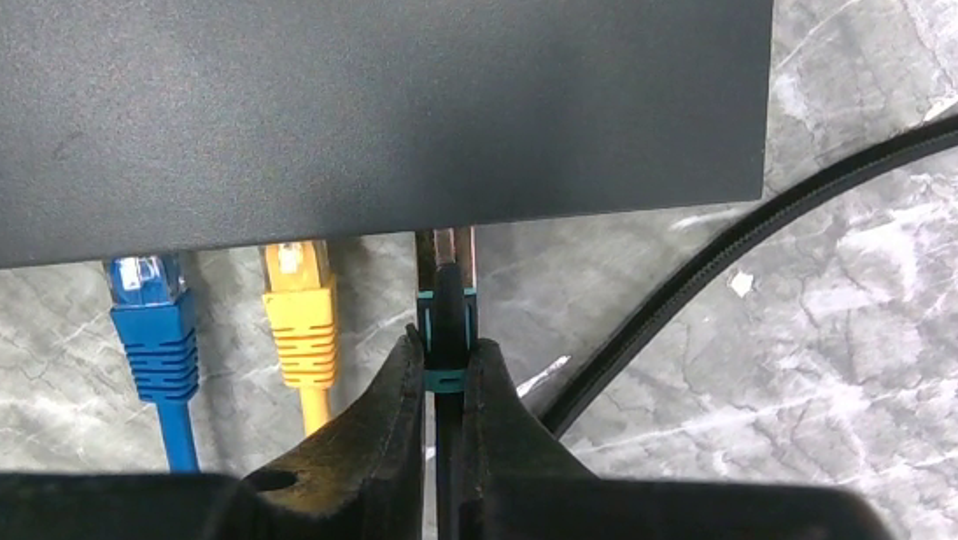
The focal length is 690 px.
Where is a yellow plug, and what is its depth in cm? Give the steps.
Position in the image: (298, 298)
Edges: (275, 339), (334, 338)
Apparent span = √((334 − 275)² + (339 − 338)²) = 59 px
Actual span ≈ 1.2 cm
Distance from the camera = focal length × actual span / apparent span = 690 × 1.2 / 59 = 14.0 cm
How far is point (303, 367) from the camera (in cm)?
14.1
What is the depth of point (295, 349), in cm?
14.0
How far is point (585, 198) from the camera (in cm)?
12.2
